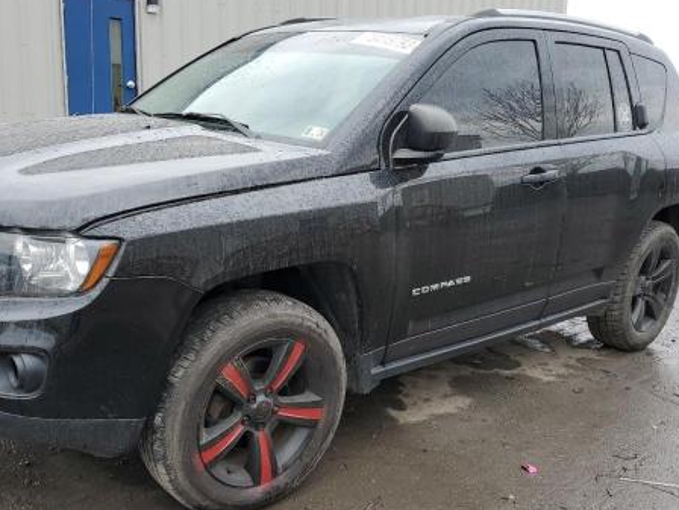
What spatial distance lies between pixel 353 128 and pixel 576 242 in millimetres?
1497

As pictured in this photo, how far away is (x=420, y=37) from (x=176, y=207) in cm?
145

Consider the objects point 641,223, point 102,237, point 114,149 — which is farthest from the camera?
point 641,223

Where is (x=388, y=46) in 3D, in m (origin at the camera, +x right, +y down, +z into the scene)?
(0.20, -0.86, 3.25)

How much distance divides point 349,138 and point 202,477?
1296 mm

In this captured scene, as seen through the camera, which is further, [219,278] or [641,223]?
[641,223]

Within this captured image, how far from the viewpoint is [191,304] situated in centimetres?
235

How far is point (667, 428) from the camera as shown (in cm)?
371

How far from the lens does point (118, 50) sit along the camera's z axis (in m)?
10.1

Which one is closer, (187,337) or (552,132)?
(187,337)

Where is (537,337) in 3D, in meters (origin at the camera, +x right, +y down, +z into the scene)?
(1.26, 0.53, 5.01)

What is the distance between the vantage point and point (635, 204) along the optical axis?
13.7ft

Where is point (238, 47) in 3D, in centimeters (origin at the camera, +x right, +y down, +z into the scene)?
(-51, -104, 390)

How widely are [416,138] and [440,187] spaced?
295 millimetres

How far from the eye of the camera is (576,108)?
12.6ft

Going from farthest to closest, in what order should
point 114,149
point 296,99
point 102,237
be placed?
point 296,99 > point 114,149 > point 102,237

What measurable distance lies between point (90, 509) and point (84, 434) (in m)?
0.56

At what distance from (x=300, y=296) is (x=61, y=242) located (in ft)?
3.26

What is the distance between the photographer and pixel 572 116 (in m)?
3.81

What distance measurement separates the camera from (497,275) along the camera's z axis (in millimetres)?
3391

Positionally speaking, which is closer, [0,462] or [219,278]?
[219,278]

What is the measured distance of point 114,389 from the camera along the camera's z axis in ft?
7.42

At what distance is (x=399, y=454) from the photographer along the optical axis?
325cm
